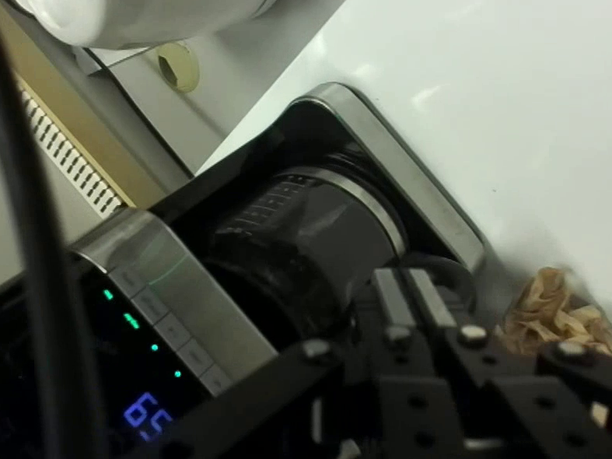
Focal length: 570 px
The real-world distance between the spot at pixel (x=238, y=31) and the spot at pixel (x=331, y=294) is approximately 40.0 centimeters.
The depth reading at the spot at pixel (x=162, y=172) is 73.8 centimeters.
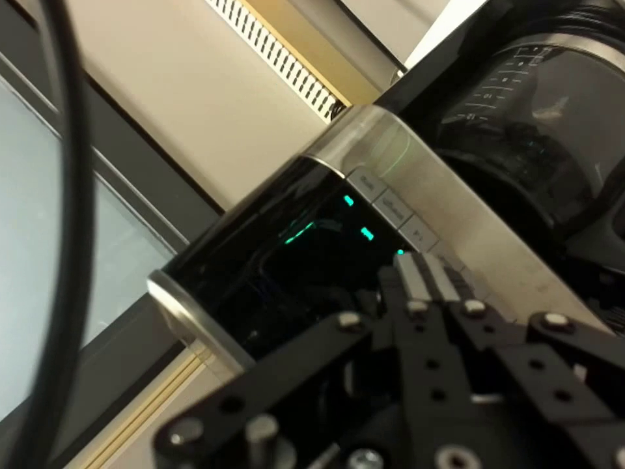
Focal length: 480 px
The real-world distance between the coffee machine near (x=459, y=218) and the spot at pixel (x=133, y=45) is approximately 54.9 centimeters.
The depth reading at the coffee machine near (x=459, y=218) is 20.9 centimeters.
